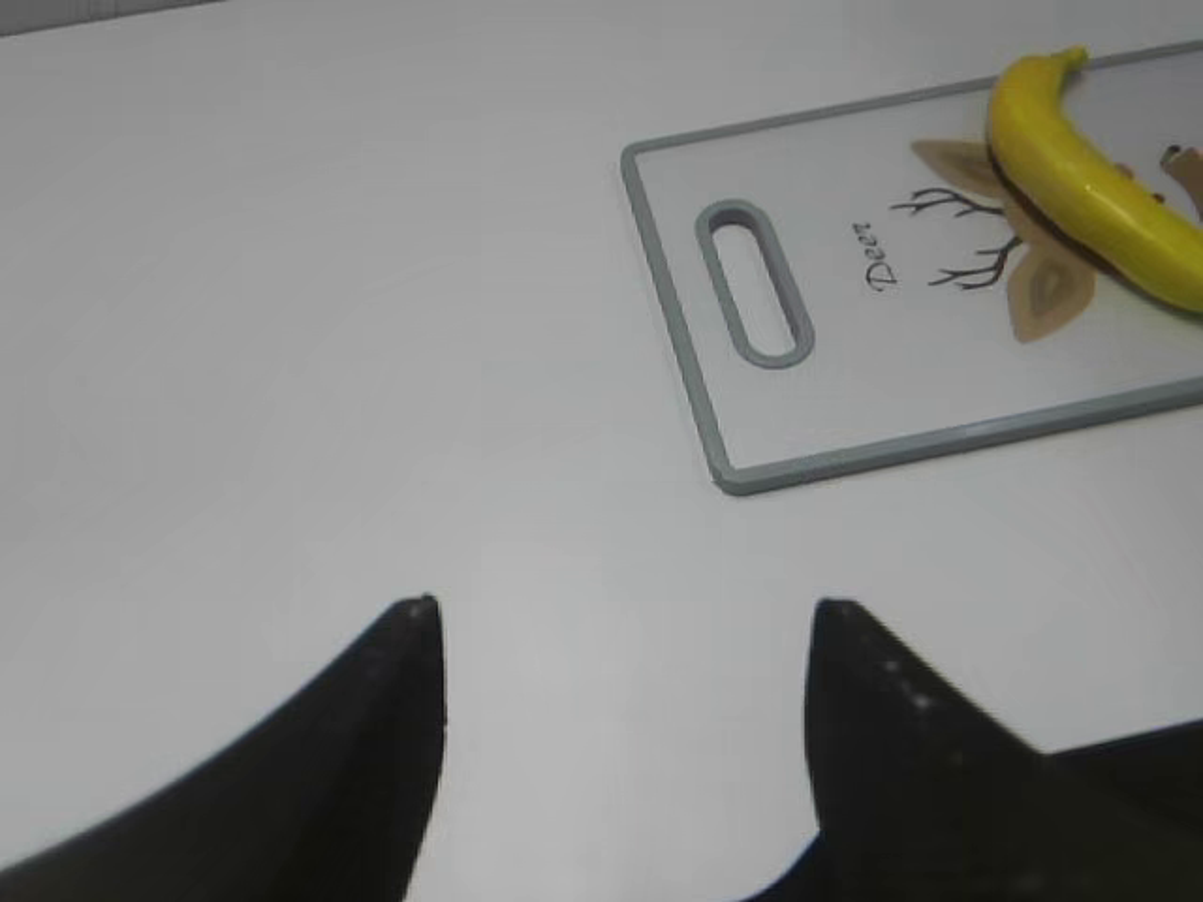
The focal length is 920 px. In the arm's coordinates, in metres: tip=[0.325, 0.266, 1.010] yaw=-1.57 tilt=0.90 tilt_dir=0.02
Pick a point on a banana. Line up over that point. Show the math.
Banana: at (1076, 186)
Spot straight below the gripper: (623, 874)
Error right in the picture ≈ 0.220 m
Error up in the picture ≈ 0.303 m
Picture right, in the arm's axes = (cos(yaw), sin(yaw)) = (cos(-1.57), sin(-1.57)) = (0.001, -1.000)
Picture up, in the arm's axes = (-sin(yaw), cos(yaw)) = (1.000, 0.001)
Move = error right × picture right + error up × picture up = 0.220 × (0.001, -1.000) + 0.303 × (1.000, 0.001) = (0.303, -0.220) m
New position = tip + move = (0.325, 0.266) + (0.303, -0.220) = (0.628, 0.046) m
Distance to move = √(0.303² + (-0.220)²) = 0.374 m
Lined up already (within 0.02 m)? 0.374 ≥ 0.02, so no
